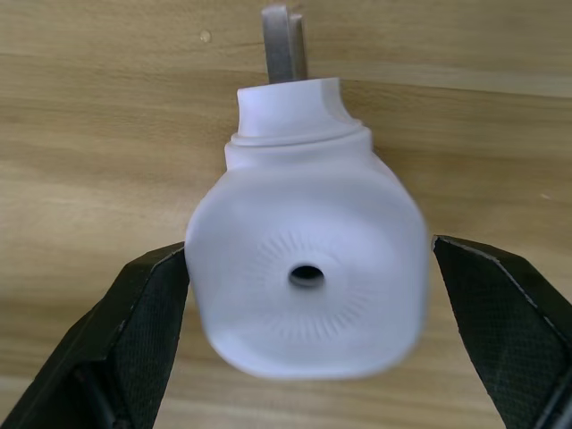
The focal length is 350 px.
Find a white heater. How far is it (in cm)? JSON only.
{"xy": [308, 277], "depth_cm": 8.6}
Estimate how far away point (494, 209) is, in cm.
11.1
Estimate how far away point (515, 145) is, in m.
0.104
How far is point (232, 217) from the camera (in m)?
0.079
